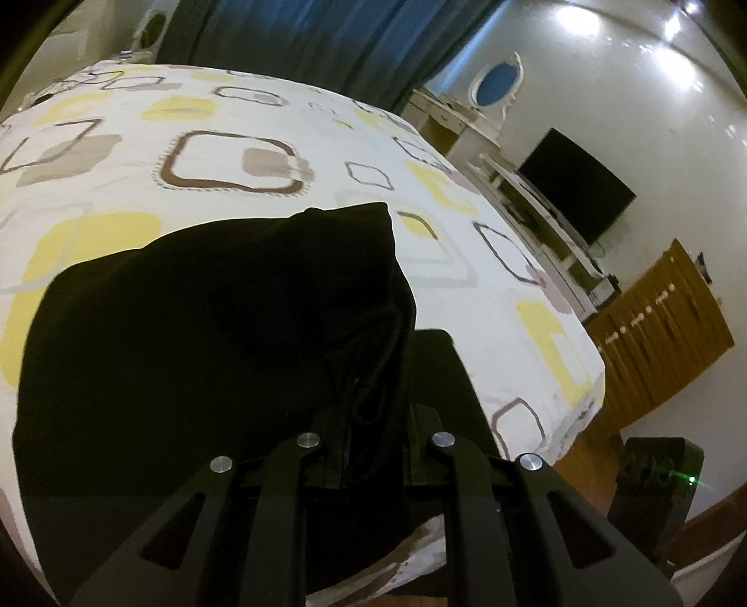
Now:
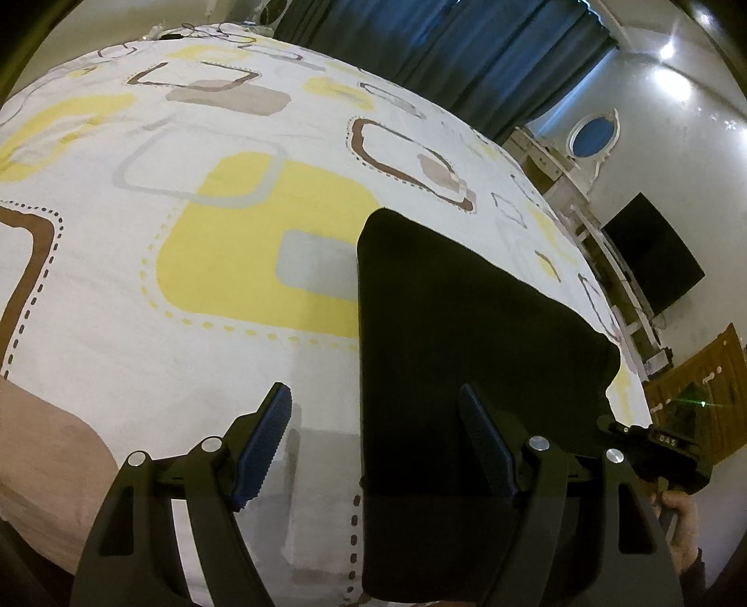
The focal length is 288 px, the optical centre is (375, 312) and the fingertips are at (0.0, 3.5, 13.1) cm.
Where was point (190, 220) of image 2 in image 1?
[14, 311]
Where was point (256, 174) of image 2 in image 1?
[60, 244]
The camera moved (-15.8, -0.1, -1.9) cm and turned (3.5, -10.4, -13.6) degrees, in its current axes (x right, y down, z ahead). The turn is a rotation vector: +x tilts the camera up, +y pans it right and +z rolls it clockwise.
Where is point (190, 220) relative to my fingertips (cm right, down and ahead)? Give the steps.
In image 1: (14, 311)
Lens distortion: too large to triangulate
Depth ≈ 16.5 cm
Right of the camera ≈ -13.0 cm
Down from the camera ≈ -6.5 cm
Offset = (right, down, depth) − fingertips = (-13.0, -6.5, 16.5) − (0.0, 3.5, 13.1) = (-13.0, -10.0, 3.4) cm
Between the fingers? no
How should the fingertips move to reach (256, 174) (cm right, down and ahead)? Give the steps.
In image 1: (60, 244)
Lens distortion: too large to triangulate
Depth ≈ 22.8 cm
Right of the camera ≈ -11.0 cm
Down from the camera ≈ -12.7 cm
Offset = (right, down, depth) − fingertips = (-11.0, -12.7, 22.8) − (0.0, 3.5, 13.1) = (-11.0, -16.2, 9.7) cm
Between the fingers? no
